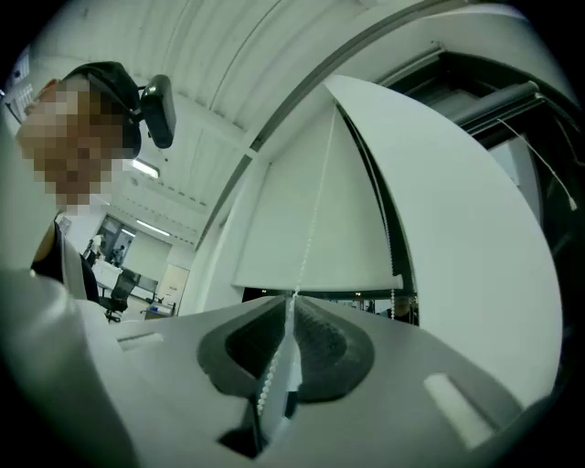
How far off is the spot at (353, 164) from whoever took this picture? The camera is 37.1 centimetres from the spot at (353, 164).
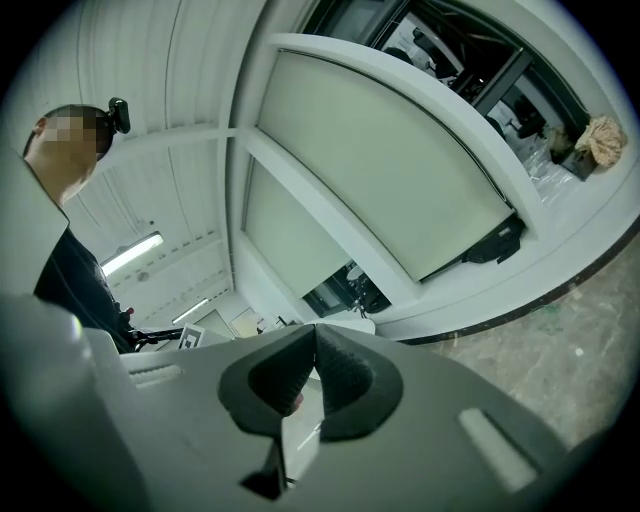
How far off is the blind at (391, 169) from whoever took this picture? The camera is 74.8 centimetres from the blind at (391, 169).
